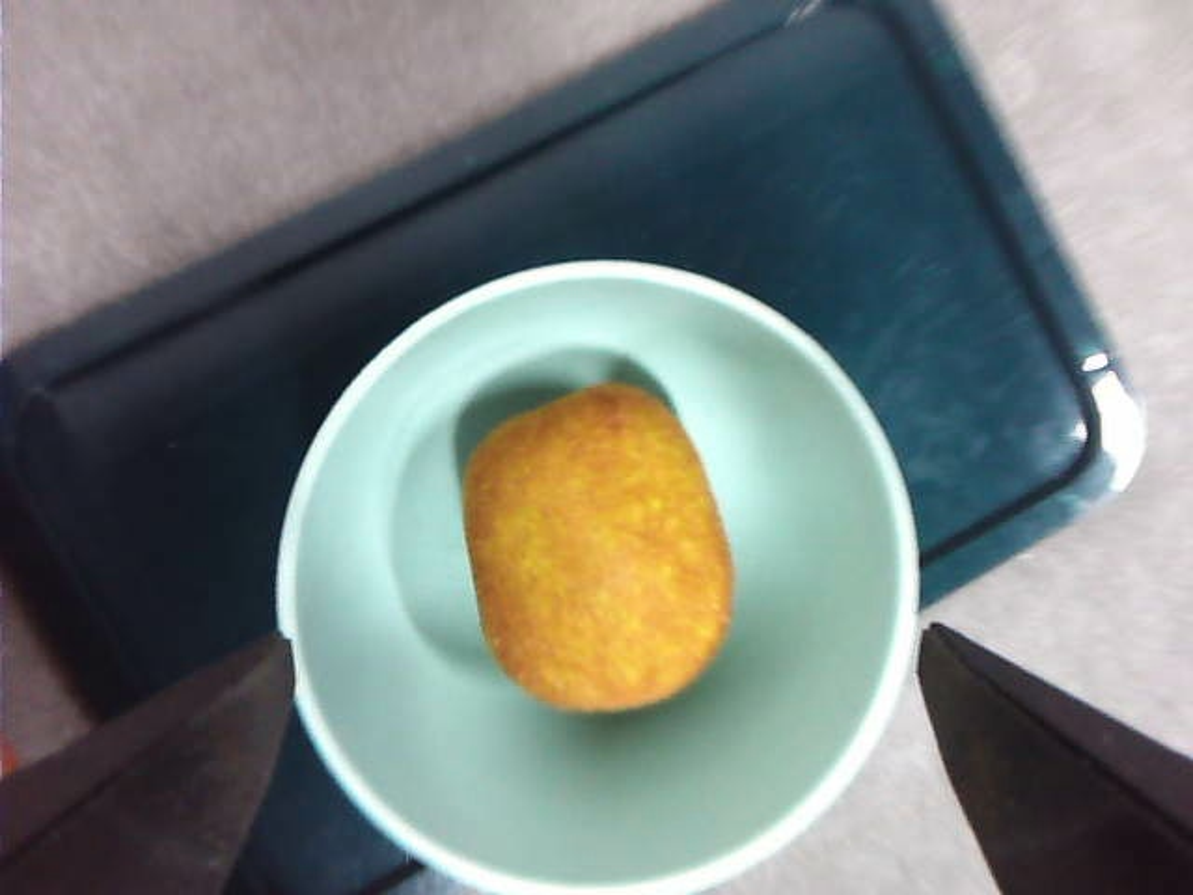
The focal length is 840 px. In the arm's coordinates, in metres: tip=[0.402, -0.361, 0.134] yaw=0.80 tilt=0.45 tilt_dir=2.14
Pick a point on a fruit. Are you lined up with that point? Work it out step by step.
Fruit: pixel (599, 549)
Going straight down, the gripper lands at: (587, 611)
Gap right in the picture ≈ 0.003 m
Gap up in the picture ≈ 0.013 m
Picture right, in the arm's axes = (cos(yaw), sin(yaw)) = (cos(0.80), sin(0.80)) = (0.697, 0.717)
Picture up, in the arm's axes = (-sin(yaw), cos(yaw)) = (-0.717, 0.697)
Move = gap right × picture right + gap up × picture up = 0.003 × (0.697, 0.717) + 0.013 × (-0.717, 0.697) = (-0.007, 0.011) m
New position = tip + move = (0.402, -0.361) + (-0.007, 0.011) = (0.395, -0.350) m
Distance to move = √((-0.007)² + 0.011²) = 0.013 m
Lined up (within 0.02 m)? 0.013 < 0.02, so yes
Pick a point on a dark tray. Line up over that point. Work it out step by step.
Dark tray: pixel (809, 157)
Going straight down, the gripper lands at: (587, 611)
Gap right in the picture ≈ 0.064 m
Gap up in the picture ≈ 0.116 m
Picture right, in the arm's axes = (cos(yaw), sin(yaw)) = (cos(0.80), sin(0.80)) = (0.697, 0.717)
Picture up, in the arm's axes = (-sin(yaw), cos(yaw)) = (-0.717, 0.697)
Move = gap right × picture right + gap up × picture up = 0.064 × (0.697, 0.717) + 0.116 × (-0.717, 0.697) = (-0.039, 0.127) m
New position = tip + move = (0.402, -0.361) + (-0.039, 0.127) = (0.363, -0.234) m
Distance to move = √((-0.039)² + 0.127²) = 0.133 m
Lined up to begin with (within 0.02 m)? 0.133 ≥ 0.02, so no
